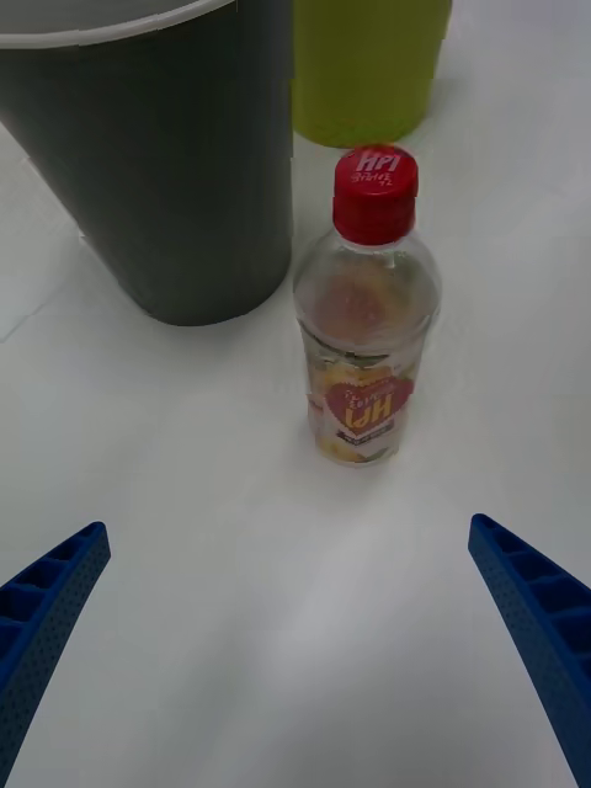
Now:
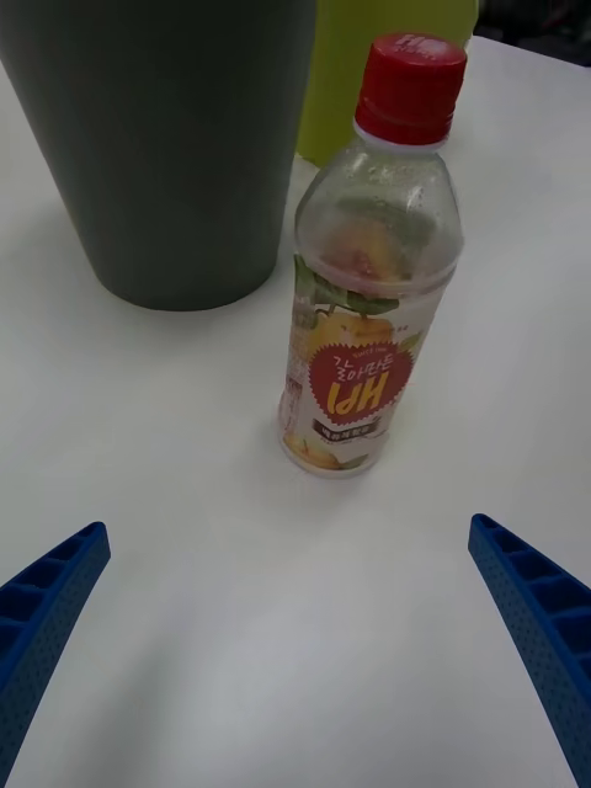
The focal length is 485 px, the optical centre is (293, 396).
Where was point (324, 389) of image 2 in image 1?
[341, 410]
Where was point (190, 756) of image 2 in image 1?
[272, 699]
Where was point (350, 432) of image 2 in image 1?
[369, 436]
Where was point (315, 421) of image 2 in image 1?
[339, 431]
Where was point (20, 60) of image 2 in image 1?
[40, 161]
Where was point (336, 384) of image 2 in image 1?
[349, 410]
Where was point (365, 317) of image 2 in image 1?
[363, 368]
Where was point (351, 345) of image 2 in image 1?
[357, 385]
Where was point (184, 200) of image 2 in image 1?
[197, 243]
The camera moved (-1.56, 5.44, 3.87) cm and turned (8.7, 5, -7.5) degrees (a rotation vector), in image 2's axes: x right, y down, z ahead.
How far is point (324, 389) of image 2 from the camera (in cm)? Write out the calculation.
Match in image 1: (341, 410)
Lens distortion: small
Corrected for the turn = (341, 410) rotated by (-8.7, -5, 7.5) degrees = (292, 488)
Shift in y = 488 - 389 = 99 px
Pixels from centre = 488 - 396 = 92 px
Depth = (focal length × move down - pixels from centre × move ahead) / shift = (485 × 5.44 - 92 × 3.87) / 99 = (2638.4 - 356.04) / 99 = 2282.36 / 99 = 23.1 cm
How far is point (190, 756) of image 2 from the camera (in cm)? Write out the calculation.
Match in image 1: (272, 699)
Lens distortion: small
Corrected for the turn = (272, 699) rotated by (-8.7, -5, 7.5) degrees = (174, 808)
Shift in y = 808 - 756 = 52 px
Pixels from centre = 808 - 396 = 412 px
Depth = (focal length × move down - pixels from centre × move ahead) / shift = (485 × 5.44 - 412 × 3.87) / 52 = (2638.4 - 1594.44) / 52 = 1043.96 / 52 = 20.1 cm
